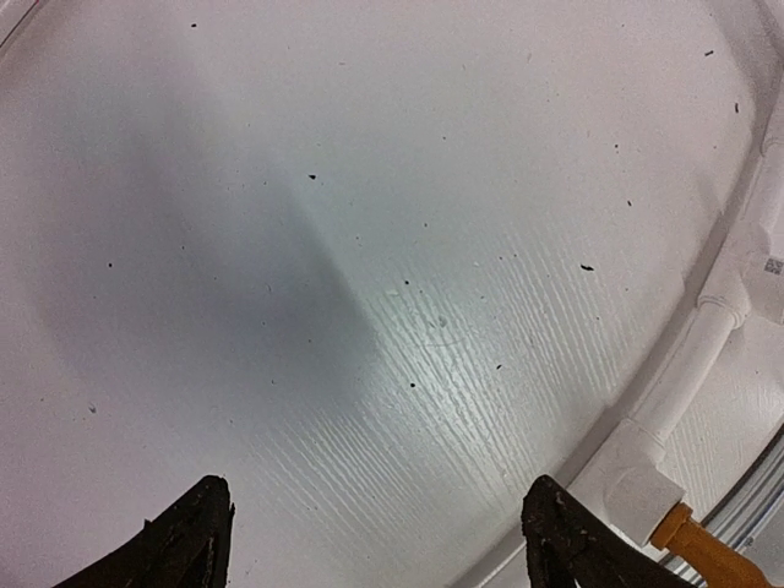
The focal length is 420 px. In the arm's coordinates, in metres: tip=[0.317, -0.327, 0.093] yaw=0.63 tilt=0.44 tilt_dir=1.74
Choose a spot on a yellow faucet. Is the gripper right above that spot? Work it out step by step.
Yellow faucet: pixel (679, 533)
Spot straight below the gripper: (342, 392)
Error right in the picture ≈ 0.153 m
Error up in the picture ≈ -0.074 m
Picture right, in the arm's axes = (cos(yaw), sin(yaw)) = (cos(0.63), sin(0.63)) = (0.808, 0.589)
Picture up, in the arm's axes = (-sin(yaw), cos(yaw)) = (-0.589, 0.808)
Move = error right * picture right + error up * picture up = 0.153 * (0.808, 0.589) + (-0.074) * (-0.589, 0.808) = (0.167, 0.030) m
New position = tip + move = (0.317, -0.327) + (0.167, 0.030) = (0.484, -0.297) m
Distance to move = sqrt(0.167^2 + 0.030^2) = 0.170 m
Lined up (within 0.02 m)? 0.170 >= 0.02, so no
